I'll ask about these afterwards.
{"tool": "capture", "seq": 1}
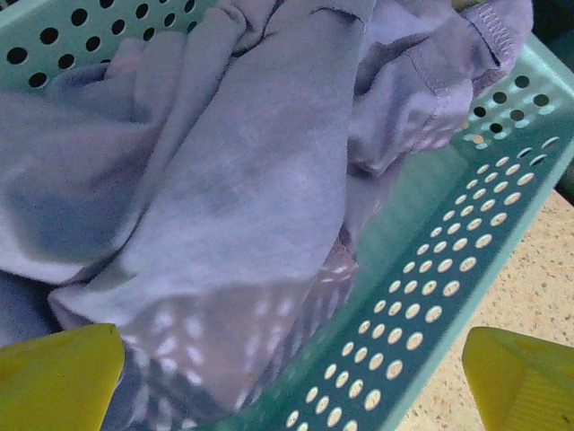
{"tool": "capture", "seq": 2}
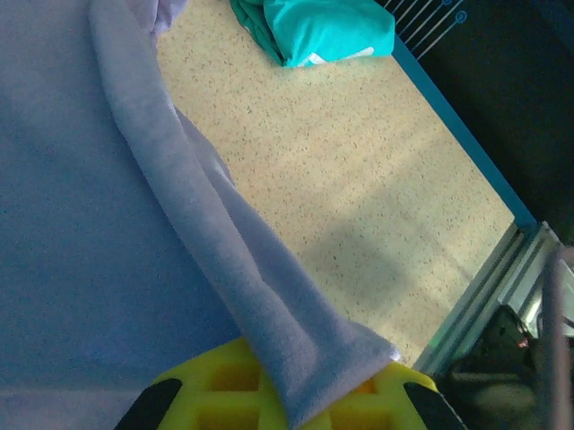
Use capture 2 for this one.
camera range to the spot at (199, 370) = 3 in.
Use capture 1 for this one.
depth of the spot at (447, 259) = 7 in.
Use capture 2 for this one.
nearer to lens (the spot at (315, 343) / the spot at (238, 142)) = The spot at (315, 343).
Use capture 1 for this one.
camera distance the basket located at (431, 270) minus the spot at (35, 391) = 5 in.
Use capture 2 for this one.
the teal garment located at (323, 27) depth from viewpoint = 18 in.
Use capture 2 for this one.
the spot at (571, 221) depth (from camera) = 23 in.
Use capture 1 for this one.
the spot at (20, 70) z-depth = 6 in.
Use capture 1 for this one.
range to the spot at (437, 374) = 9 in.
